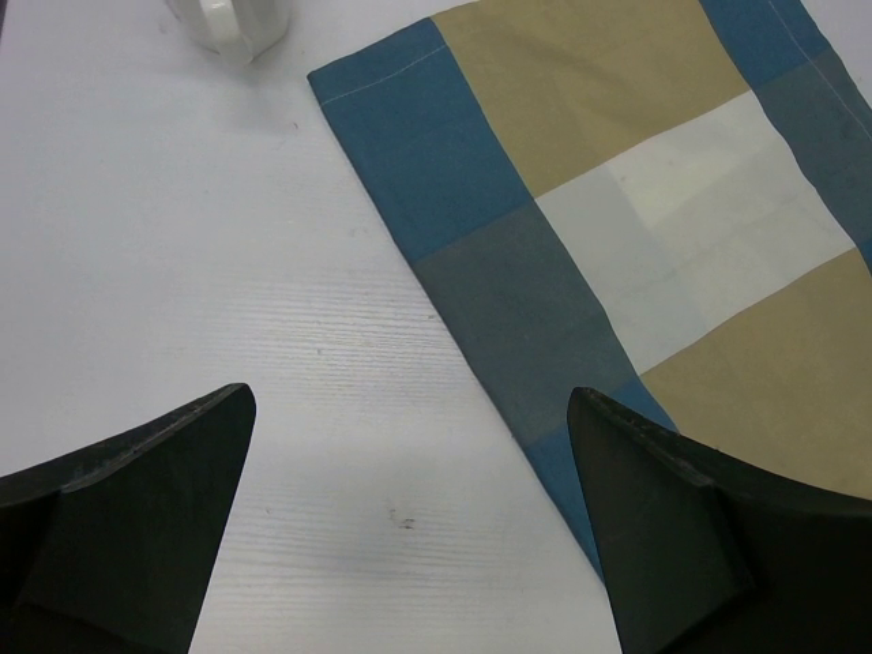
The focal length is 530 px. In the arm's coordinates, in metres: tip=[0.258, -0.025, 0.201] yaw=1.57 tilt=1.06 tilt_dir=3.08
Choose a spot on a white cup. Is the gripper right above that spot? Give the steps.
White cup: at (237, 27)
Where the gripper would land: (387, 415)
Gap right in the picture: about -0.097 m
Gap up in the picture: about 0.230 m
Picture right, in the arm's axes = (cos(yaw), sin(yaw)) = (cos(1.57), sin(1.57)) = (0.001, 1.000)
Picture up, in the arm's axes = (-sin(yaw), cos(yaw)) = (-1.000, 0.001)
Move = gap right * picture right + gap up * picture up = -0.097 * (0.001, 1.000) + 0.230 * (-1.000, 0.001) = (-0.230, -0.097) m
New position = tip + move = (0.258, -0.025) + (-0.230, -0.097) = (0.028, -0.122) m
Distance to move = sqrt((-0.230)^2 + (-0.097)^2) = 0.250 m
Lined up (within 0.02 m)? 0.250 >= 0.02, so no
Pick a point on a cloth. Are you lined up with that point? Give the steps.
Cloth: at (619, 187)
Where the gripper would land: (387, 415)
Gap right in the picture: about 0.153 m
Gap up in the picture: about 0.154 m
Picture right, in the arm's axes = (cos(yaw), sin(yaw)) = (cos(1.57), sin(1.57)) = (0.001, 1.000)
Picture up, in the arm's axes = (-sin(yaw), cos(yaw)) = (-1.000, 0.001)
Move = gap right * picture right + gap up * picture up = 0.153 * (0.001, 1.000) + 0.154 * (-1.000, 0.001) = (-0.154, 0.153) m
New position = tip + move = (0.258, -0.025) + (-0.154, 0.153) = (0.104, 0.128) m
Distance to move = sqrt((-0.154)^2 + 0.153^2) = 0.217 m
Lined up (within 0.02 m)? 0.217 >= 0.02, so no
